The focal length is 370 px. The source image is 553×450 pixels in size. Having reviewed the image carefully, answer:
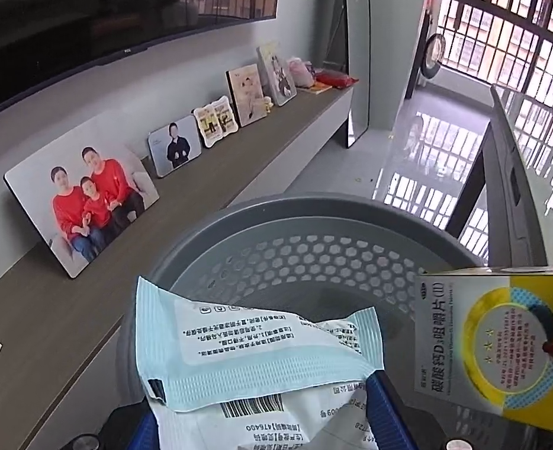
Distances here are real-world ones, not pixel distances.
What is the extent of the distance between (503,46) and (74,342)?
13.764 feet

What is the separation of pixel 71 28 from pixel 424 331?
694mm

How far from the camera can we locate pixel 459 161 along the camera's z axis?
84.34 inches

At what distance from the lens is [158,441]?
3.25 inches

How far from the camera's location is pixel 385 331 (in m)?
0.34

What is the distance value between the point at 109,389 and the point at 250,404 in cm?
59.5

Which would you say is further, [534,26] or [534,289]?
[534,26]

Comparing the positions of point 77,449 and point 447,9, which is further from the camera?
point 447,9

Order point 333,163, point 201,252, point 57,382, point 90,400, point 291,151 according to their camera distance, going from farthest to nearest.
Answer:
point 333,163
point 291,151
point 90,400
point 57,382
point 201,252

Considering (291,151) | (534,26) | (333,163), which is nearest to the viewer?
(291,151)

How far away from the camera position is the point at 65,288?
59.5 centimetres

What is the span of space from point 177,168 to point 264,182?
0.25m

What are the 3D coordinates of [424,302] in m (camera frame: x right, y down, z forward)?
(0.070, 0.035, 0.160)

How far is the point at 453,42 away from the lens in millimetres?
3175

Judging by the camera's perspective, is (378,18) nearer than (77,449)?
No

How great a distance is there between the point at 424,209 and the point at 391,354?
144.6cm

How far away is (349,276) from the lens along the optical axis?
0.33 metres

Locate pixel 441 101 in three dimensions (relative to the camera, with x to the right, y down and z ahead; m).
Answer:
(1.574, -1.244, 3.133)

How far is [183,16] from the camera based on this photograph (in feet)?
2.50

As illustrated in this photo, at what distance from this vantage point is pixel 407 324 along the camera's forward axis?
31.6 centimetres

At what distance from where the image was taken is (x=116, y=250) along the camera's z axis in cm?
68.5

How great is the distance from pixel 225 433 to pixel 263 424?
0.01 metres

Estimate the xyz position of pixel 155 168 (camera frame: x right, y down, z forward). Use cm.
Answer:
(-30.0, -14.9, 86.9)
